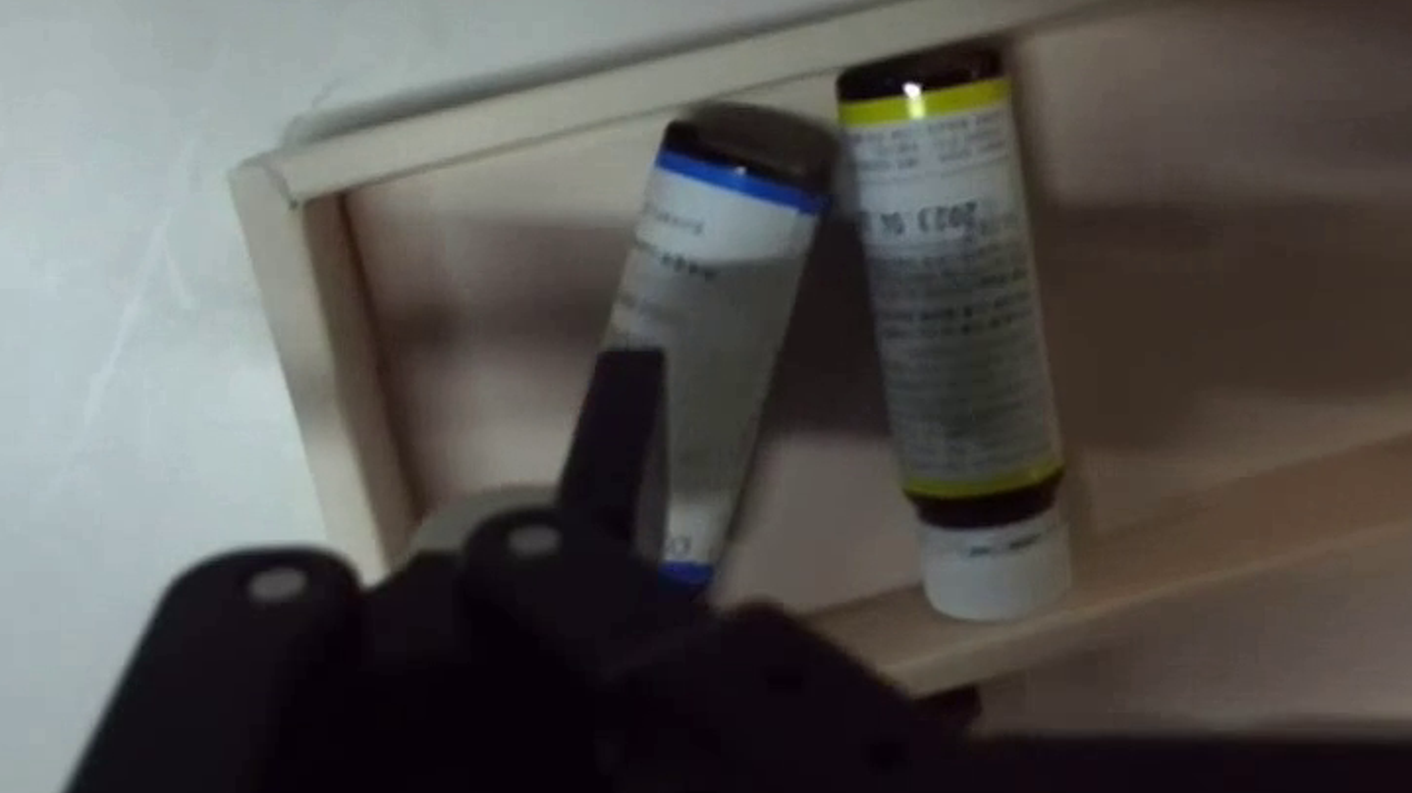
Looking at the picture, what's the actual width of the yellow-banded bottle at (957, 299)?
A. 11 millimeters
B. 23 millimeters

B

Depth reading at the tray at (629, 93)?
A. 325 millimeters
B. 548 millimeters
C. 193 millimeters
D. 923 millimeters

C

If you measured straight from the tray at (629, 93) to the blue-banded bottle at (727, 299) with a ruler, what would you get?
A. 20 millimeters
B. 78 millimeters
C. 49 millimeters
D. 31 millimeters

D

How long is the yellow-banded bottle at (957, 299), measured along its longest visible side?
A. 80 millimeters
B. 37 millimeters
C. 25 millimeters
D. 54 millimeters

A

